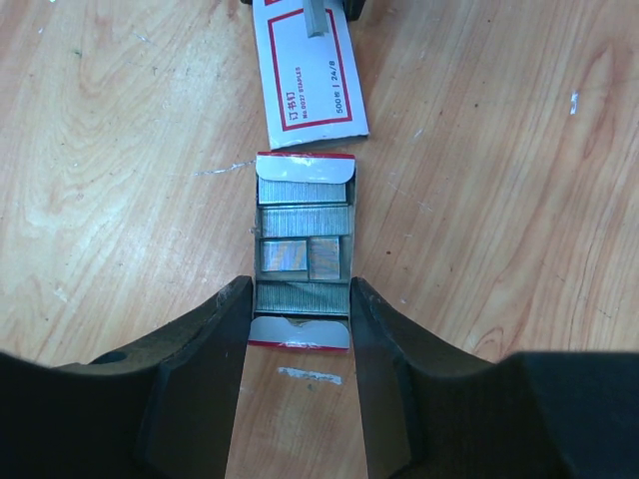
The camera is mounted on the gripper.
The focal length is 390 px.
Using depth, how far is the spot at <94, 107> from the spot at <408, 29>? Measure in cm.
13.3 centimetres
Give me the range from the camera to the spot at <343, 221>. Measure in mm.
154 millimetres
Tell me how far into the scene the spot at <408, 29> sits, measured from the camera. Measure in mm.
160 millimetres
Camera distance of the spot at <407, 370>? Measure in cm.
6.4 centimetres
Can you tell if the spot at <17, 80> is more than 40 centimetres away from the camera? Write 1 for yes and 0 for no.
0
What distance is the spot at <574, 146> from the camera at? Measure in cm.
16.0 centimetres
